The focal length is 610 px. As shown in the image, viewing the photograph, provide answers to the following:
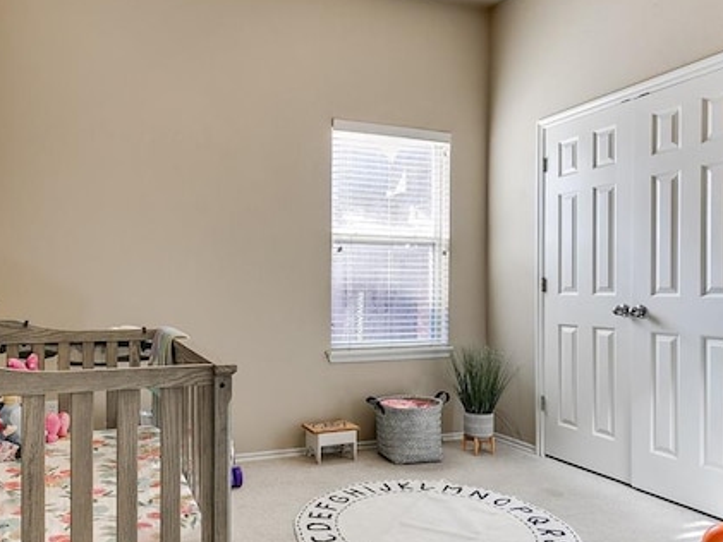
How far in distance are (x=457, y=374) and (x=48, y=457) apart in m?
2.53

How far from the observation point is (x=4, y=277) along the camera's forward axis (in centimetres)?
289

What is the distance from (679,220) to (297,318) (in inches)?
79.2

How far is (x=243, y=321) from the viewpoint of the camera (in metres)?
3.41

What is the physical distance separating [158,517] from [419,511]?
1484 millimetres

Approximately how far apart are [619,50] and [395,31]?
4.34ft

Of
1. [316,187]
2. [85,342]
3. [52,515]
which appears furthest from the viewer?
[316,187]

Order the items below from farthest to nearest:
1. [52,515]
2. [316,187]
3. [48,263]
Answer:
1. [316,187]
2. [48,263]
3. [52,515]

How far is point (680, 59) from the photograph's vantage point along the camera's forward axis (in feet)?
9.58

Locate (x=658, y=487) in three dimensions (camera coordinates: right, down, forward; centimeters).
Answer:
(140, 103, 297)

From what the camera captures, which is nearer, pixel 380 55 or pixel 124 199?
pixel 124 199

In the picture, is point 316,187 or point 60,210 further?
point 316,187

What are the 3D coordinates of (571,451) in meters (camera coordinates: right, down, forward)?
(1.17, 1.02, 3.48)

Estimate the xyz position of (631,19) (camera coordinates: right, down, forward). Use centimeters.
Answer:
(134, -126, 317)

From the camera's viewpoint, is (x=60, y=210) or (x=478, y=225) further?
(x=478, y=225)

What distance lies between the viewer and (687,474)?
112 inches

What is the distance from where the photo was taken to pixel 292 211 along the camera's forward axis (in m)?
3.54

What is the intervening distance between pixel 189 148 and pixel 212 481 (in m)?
2.29

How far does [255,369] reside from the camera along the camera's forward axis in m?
3.43

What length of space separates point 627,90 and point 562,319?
4.18 feet

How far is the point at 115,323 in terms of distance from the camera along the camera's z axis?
311cm

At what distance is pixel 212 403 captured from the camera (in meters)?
1.44

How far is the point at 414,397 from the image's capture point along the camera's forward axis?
3.80 m
